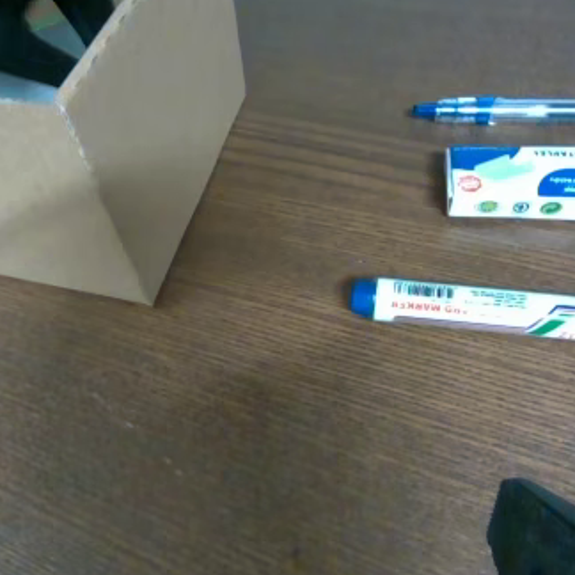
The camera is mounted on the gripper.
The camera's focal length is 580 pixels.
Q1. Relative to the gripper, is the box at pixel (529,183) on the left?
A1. No.

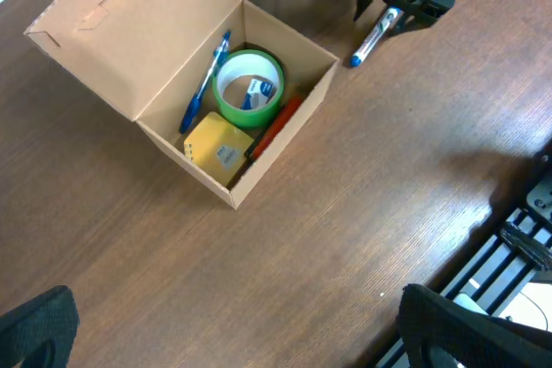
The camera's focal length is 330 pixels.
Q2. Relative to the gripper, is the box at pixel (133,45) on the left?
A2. Yes.

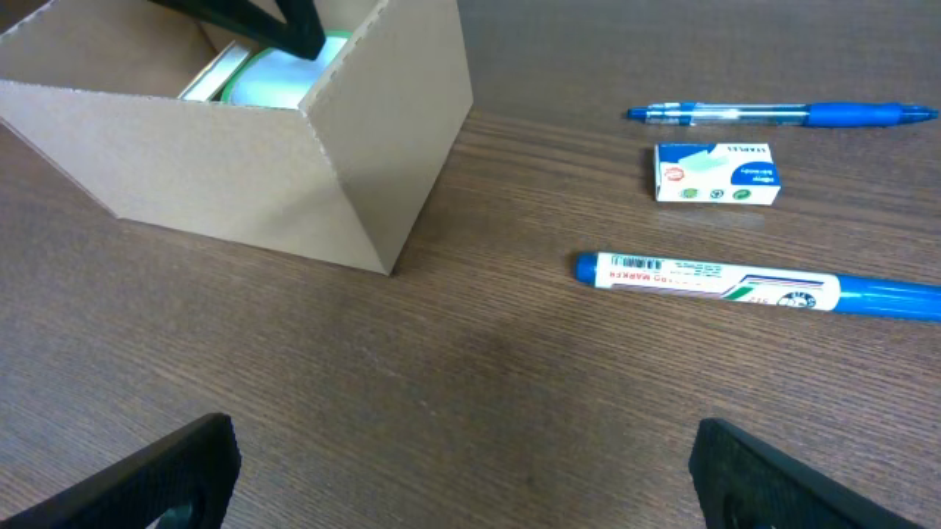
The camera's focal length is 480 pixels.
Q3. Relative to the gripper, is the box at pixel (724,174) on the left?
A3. No.

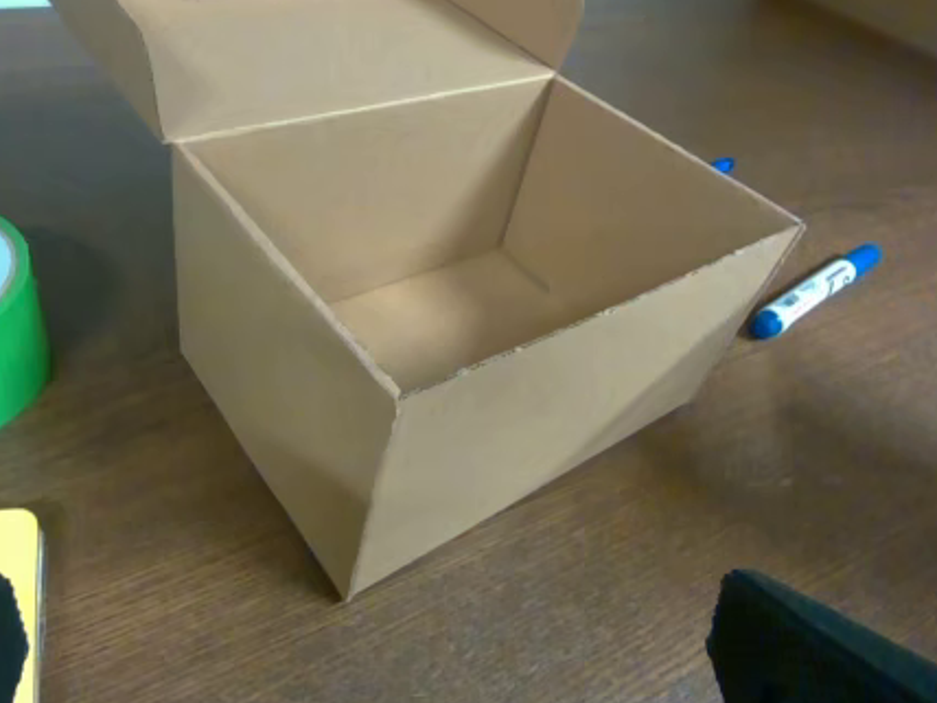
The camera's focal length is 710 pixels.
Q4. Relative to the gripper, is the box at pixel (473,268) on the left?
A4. No.

